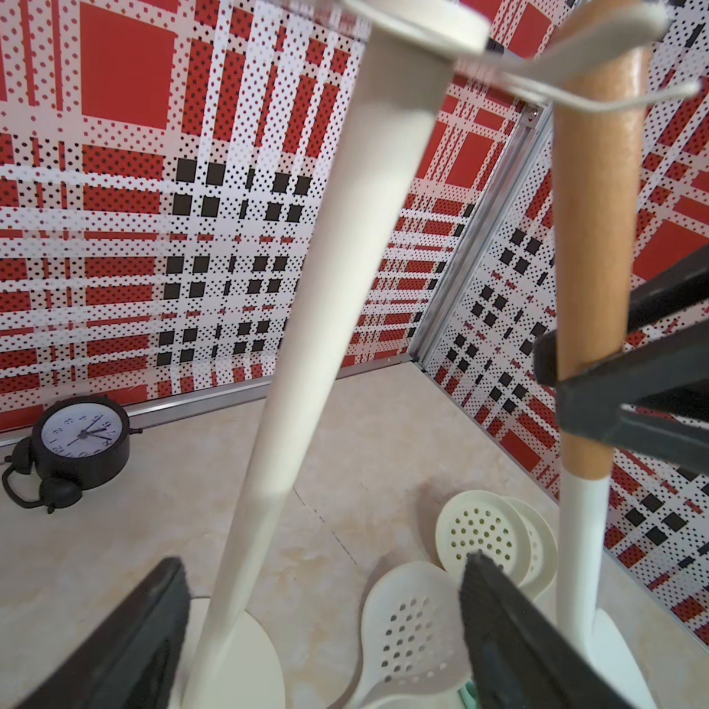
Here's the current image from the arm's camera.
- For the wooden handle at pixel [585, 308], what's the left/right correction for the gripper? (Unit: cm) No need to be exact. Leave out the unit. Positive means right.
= 7
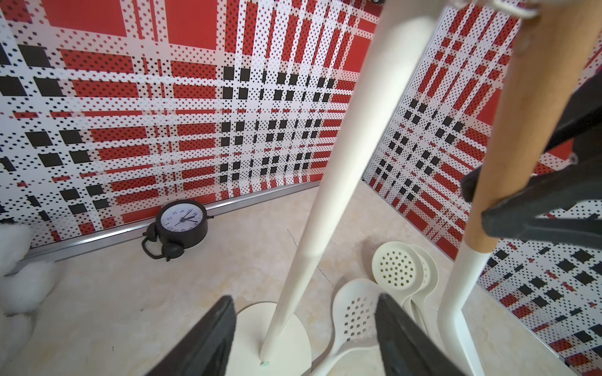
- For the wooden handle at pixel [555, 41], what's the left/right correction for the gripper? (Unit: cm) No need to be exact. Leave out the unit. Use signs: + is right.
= 8
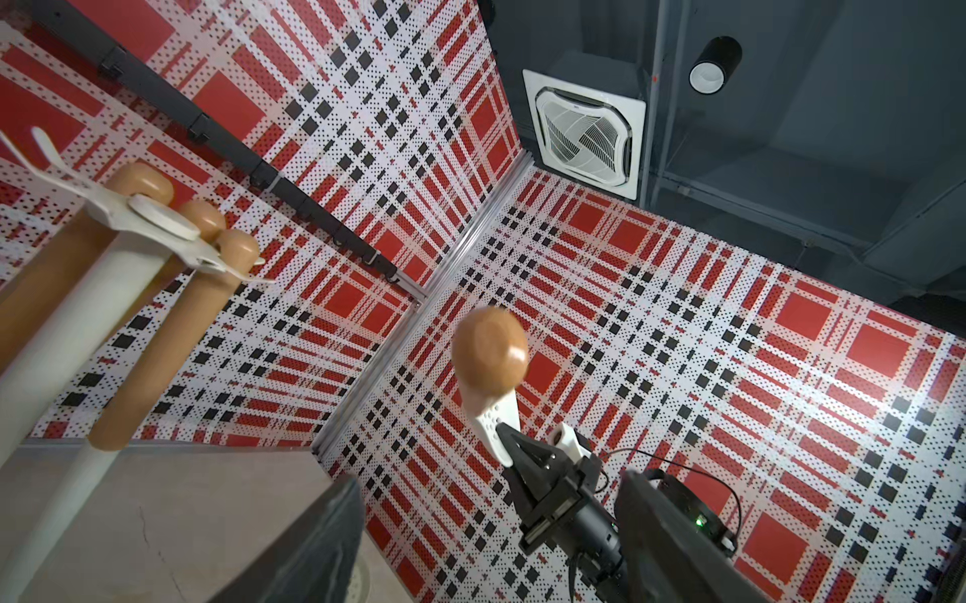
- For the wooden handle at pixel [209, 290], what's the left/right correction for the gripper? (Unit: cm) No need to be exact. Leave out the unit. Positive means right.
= -15
